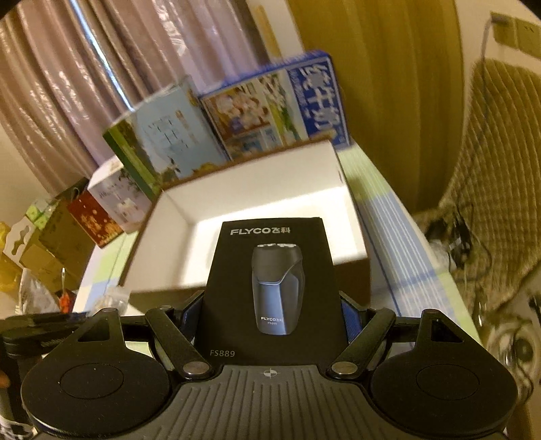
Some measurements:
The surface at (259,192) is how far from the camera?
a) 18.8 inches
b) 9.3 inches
a)
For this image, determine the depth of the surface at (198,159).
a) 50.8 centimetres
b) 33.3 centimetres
a)
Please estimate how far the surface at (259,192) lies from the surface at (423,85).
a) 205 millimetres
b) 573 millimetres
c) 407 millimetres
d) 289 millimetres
b)
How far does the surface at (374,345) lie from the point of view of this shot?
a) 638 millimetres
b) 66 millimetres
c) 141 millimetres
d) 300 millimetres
b)
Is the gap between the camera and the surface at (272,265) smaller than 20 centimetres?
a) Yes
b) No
a)
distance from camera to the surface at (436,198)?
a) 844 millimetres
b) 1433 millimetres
a)
